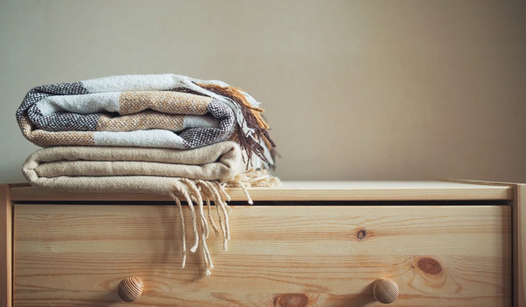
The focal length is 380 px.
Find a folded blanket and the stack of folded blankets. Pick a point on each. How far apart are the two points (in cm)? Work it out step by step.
Folded blanket: at (145, 114), depth ≈ 46.4 cm
Stack of folded blankets: at (151, 144), depth ≈ 44.6 cm
Offset across the image ≈ 3.9 cm
Depth offset = 46.4 - 44.6 = 1.8 cm
Total distance = √(offset across the image² + depth offset²) = √(3.9² + 1.8²) = 4.3 cm
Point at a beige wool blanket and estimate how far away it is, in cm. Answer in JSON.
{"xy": [154, 179], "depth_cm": 44.6}
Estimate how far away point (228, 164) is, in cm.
44.3
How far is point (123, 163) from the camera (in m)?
0.448
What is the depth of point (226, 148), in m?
0.448
